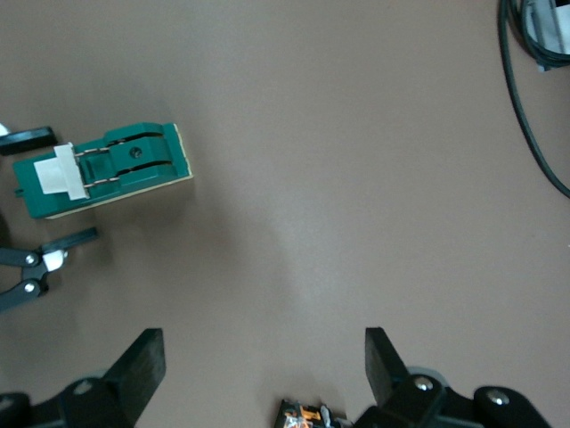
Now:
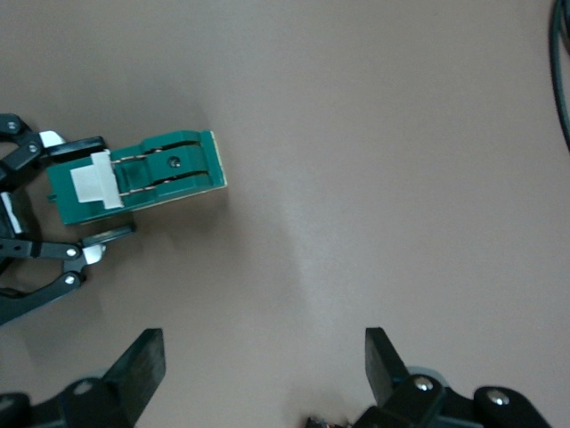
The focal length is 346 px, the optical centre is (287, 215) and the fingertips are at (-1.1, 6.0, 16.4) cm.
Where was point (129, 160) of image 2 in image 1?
[93, 153]
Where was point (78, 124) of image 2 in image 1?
[42, 118]
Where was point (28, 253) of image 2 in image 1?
out of view
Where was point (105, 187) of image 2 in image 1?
[69, 179]
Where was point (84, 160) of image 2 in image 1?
[47, 154]
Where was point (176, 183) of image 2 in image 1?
[139, 173]
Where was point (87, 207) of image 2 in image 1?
[53, 198]
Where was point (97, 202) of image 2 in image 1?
[62, 194]
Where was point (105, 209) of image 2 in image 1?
[71, 201]
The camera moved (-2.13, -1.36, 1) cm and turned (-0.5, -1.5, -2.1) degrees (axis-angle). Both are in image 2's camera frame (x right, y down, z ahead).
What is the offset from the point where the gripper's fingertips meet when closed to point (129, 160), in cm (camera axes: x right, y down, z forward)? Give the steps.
Same point in image 1: (93, 153)
Lens distortion: small
Without the rotation = (93, 153) rotated by (0.5, 1.5, 2.1) degrees = (107, 144)
Disparity in x = 107 − 129 = -22 px
Pixels from centre = 107 − 287 = -180 px
Depth = (focal length × move right − pixels from centre × move ahead) / disparity = (346 × (-2.13) − (-180) × 1) / (-22) = (-736.98 − (-180)) / (-22) = -556.98 / (-22) = 25.3 cm
Right of the camera = (x − centre x) × depth / focal length = (129 − 287) × 25.3 / 346 = -11.6 cm
Down from the camera = (y − centre y) × depth / focal length = (160 − 215) × 25.3 / 346 = -4.0 cm
From the fingertips = (right, down, depth) − fingertips = (-11.6, -4.0, 25.3) − (-1.1, 6.0, 16.4) = (-10.5, -10.0, 8.9) cm
Between the fingers? no
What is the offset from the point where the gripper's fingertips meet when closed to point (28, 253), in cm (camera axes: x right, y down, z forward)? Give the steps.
Same point in image 1: out of view, so can't triangulate
Depth ≈ 23.5 cm
Right of the camera ≈ -17.9 cm
Down from the camera ≈ 2.6 cm
From the fingertips = (right, down, depth) − fingertips = (-17.9, 2.6, 23.5) − (-1.1, 6.0, 16.4) = (-16.8, -3.4, 7.1) cm
Between the fingers? no
